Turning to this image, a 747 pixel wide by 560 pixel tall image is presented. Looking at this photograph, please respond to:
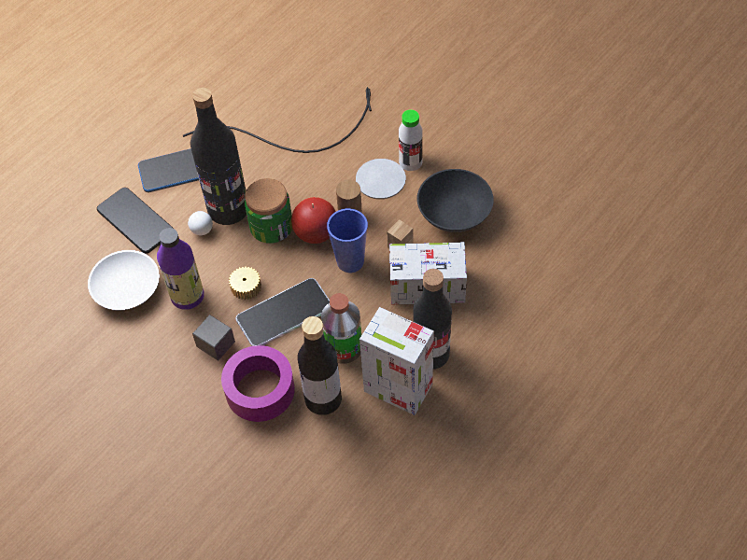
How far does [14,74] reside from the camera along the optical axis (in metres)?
2.252

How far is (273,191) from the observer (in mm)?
1948

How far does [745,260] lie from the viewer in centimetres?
195.7

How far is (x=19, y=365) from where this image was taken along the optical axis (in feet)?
6.197

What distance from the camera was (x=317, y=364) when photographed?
169.4 centimetres

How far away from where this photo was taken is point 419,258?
74.28 inches

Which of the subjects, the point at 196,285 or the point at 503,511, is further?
the point at 196,285

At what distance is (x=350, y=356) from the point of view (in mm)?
1855

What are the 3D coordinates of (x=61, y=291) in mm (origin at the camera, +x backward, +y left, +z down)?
(-1967, 541, 20)

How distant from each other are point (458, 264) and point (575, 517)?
44.9cm

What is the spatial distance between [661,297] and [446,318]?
415 millimetres

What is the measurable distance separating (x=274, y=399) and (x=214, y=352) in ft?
0.480

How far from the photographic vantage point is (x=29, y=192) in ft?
6.849

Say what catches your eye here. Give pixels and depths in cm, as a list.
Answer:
- phone (167, 171): 209.4 cm

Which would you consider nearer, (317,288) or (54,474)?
(54,474)

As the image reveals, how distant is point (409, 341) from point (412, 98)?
66.0 cm

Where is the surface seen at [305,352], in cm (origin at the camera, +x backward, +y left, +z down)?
(-168.8, 10.1, 10.8)

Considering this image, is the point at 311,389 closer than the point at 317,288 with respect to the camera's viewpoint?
Yes
